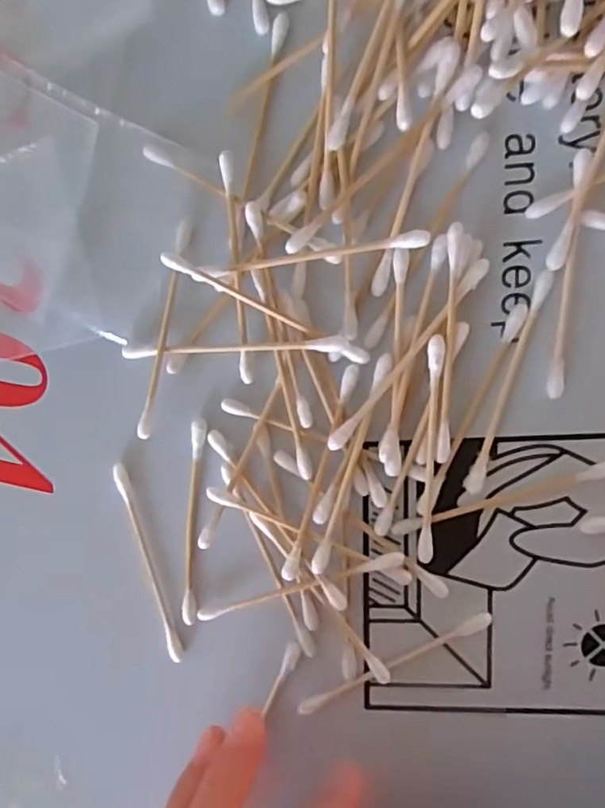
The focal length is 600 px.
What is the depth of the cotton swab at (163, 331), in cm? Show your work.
Endpoints: (186, 220), (142, 439)
Actual size ≈ 7.3 cm
Apparent size = √((186 − 142)² + (439 − 220)²) = 223 px
Depth = focal length × actual size / apparent size = 600 × 7.3 / 223 = 19.6 cm
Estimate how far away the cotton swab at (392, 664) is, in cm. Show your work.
Endpoints: (298, 709), (492, 616)
Actual size ≈ 7.2 cm
Apparent size = √((492 − 298)² + (709 − 616)²) = 215 px
Depth = focal length × actual size / apparent size = 600 × 7.2 / 215 = 20.1 cm
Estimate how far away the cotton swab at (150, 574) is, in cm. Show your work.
Endpoints: (117, 464), (180, 662)
Actual size ≈ 7.2 cm
Apparent size = √((180 − 117)² + (662 − 464)²) = 208 px
Depth = focal length × actual size / apparent size = 600 × 7.2 / 208 = 20.8 cm
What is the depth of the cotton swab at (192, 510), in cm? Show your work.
Endpoints: (199, 417), (187, 625)
Actual size ≈ 7.1 cm
Apparent size = √((199 − 187)² + (625 − 417)²) = 208 px
Depth = focal length × actual size / apparent size = 600 × 7.1 / 208 = 20.5 cm
